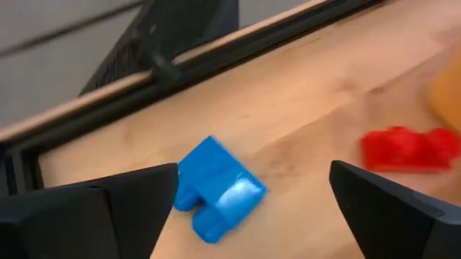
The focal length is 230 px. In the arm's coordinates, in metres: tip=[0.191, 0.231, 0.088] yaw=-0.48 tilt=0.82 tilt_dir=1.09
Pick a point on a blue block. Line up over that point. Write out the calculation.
Blue block: pixel (215, 188)
Going straight down, the gripper lands at: (247, 198)
Offset right in the picture ≈ -0.024 m
Offset up in the picture ≈ 0.007 m
Picture right, in the arm's axes = (cos(yaw), sin(yaw)) = (cos(-0.48), sin(-0.48)) = (0.887, -0.462)
Picture up, in the arm's axes = (-sin(yaw), cos(yaw)) = (0.462, 0.887)
Move = offset right × picture right + offset up × picture up = -0.024 × (0.887, -0.462) + 0.007 × (0.462, 0.887) = (-0.018, 0.017) m
Target = tip + move = (0.191, 0.231) + (-0.018, 0.017) = (0.173, 0.248) m
Length of the move = √((-0.018)² + 0.017²) = 0.025 m
Lined up already (within 0.02 m)? 0.025 ≥ 0.02, so no
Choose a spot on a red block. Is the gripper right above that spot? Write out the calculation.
Red block: pixel (407, 150)
Going straight down, the gripper lands at: (247, 198)
Offset right in the picture ≈ 0.124 m
Offset up in the picture ≈ 0.035 m
Picture right, in the arm's axes = (cos(yaw), sin(yaw)) = (cos(-0.48), sin(-0.48)) = (0.887, -0.462)
Picture up, in the arm's axes = (-sin(yaw), cos(yaw)) = (0.462, 0.887)
Move = offset right × picture right + offset up × picture up = 0.124 × (0.887, -0.462) + 0.035 × (0.462, 0.887) = (0.126, -0.026) m
Target = tip + move = (0.191, 0.231) + (0.126, -0.026) = (0.317, 0.205) m
Length of the move = √(0.126² + (-0.026)²) = 0.129 m
Lined up (within 0.02 m)? 0.129 ≥ 0.02, so no
